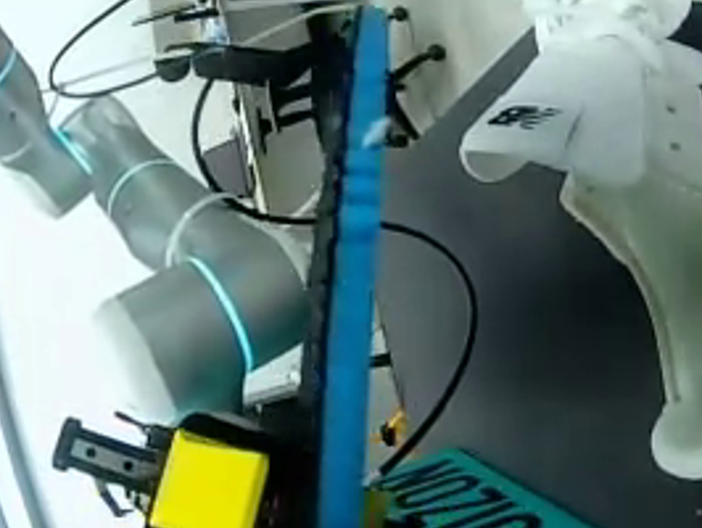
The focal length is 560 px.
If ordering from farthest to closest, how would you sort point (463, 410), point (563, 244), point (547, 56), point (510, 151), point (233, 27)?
point (233, 27) > point (463, 410) > point (563, 244) > point (547, 56) > point (510, 151)

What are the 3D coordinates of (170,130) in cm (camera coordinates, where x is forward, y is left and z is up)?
(320.7, 107.9, 83.8)

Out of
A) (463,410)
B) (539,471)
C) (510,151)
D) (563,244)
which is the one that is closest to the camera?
(510,151)

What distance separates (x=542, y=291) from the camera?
45.6 centimetres

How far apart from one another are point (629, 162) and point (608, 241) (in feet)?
0.190

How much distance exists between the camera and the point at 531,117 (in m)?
0.176

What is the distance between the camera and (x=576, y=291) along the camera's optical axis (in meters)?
0.405

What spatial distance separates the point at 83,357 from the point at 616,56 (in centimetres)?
333.7

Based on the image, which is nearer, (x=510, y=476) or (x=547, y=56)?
(x=547, y=56)

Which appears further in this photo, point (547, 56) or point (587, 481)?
point (587, 481)

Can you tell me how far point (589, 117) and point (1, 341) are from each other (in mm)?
3568

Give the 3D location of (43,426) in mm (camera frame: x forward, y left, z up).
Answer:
(2924, 1884, -938)

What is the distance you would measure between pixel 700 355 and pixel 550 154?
11.6 centimetres

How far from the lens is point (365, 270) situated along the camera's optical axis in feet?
0.274

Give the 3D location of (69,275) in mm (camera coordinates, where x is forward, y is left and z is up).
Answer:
(3019, 1663, -25)

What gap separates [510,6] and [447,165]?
4.337 feet

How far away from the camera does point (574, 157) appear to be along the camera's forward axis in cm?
16.6

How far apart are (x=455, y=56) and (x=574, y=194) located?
202.5 centimetres

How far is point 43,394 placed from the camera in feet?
9.645

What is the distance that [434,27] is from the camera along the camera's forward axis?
2.146 metres

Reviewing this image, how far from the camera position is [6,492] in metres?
2.562

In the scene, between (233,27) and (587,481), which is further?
(233,27)

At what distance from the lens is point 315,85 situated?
7.286 ft
